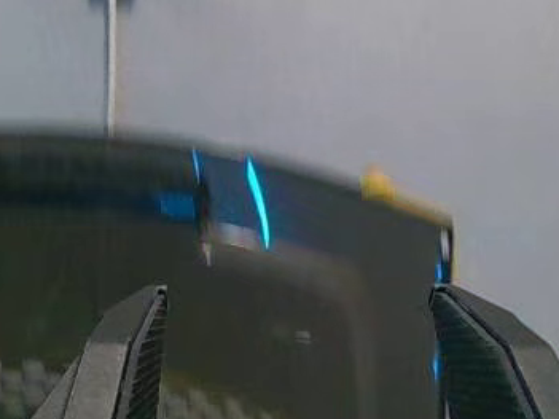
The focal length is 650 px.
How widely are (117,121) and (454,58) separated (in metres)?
0.30

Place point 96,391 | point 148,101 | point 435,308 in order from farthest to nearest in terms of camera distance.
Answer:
point 148,101 → point 435,308 → point 96,391

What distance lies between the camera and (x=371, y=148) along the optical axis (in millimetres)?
546

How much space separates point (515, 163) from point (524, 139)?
0.02 meters

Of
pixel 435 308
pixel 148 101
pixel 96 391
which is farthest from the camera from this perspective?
pixel 148 101

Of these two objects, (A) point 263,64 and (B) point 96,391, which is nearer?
(B) point 96,391

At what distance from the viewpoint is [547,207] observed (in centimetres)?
54.6

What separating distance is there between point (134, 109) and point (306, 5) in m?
0.18

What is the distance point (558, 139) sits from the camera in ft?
1.84

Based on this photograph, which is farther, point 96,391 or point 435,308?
point 435,308

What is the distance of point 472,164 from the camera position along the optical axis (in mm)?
549

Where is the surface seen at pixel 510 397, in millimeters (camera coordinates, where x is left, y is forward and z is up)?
(-29, 84, -24)

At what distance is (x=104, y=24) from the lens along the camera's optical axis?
22.13 inches

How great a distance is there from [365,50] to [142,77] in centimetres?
19.7

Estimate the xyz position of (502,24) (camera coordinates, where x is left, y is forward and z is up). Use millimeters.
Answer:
(-196, 583, 164)

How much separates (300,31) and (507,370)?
0.52 metres

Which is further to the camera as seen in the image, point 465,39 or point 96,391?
point 465,39

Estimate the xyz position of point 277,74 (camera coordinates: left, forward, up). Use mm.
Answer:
(2, 561, 118)

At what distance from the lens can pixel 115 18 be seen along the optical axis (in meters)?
0.56

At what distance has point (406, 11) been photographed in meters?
0.58

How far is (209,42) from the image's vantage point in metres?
0.56

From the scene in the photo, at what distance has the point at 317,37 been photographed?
57.0 cm

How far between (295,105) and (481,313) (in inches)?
18.39
